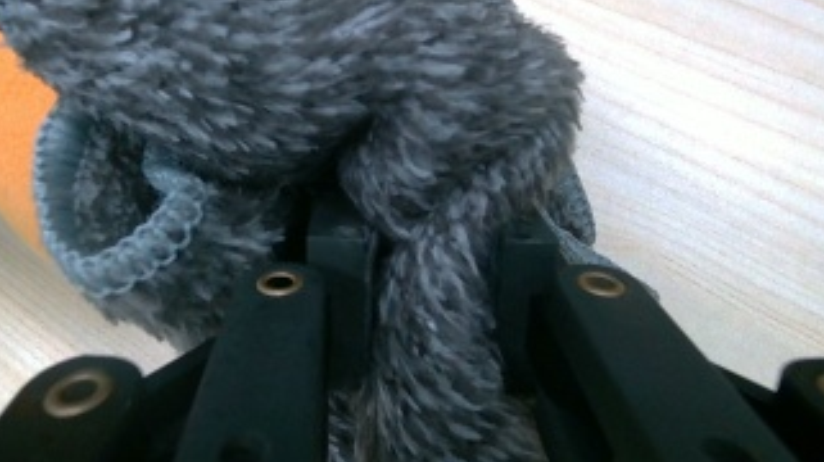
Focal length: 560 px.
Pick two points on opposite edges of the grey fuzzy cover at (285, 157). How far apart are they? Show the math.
Actual size ≈ 8.1 cm
Edges: (37, 157), (568, 157)
Apparent size = 568 − 37 = 531 px
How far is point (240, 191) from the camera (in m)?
0.085
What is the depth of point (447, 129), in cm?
7.7
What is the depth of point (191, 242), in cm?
8.1
